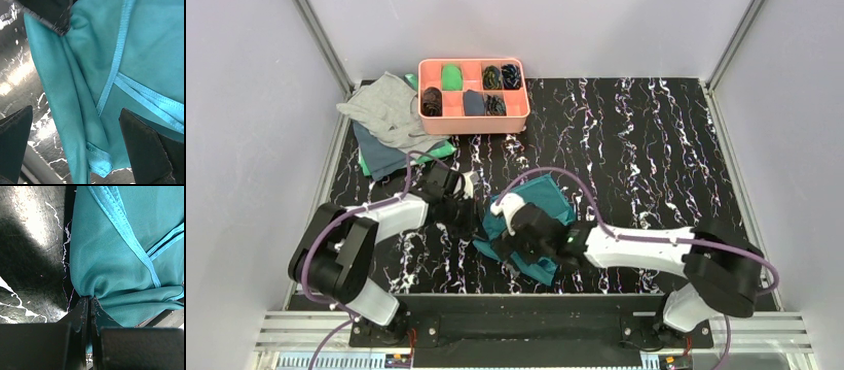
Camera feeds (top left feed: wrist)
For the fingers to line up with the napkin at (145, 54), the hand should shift 3.4 inches to the right.
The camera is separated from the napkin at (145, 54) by 7.4 inches.
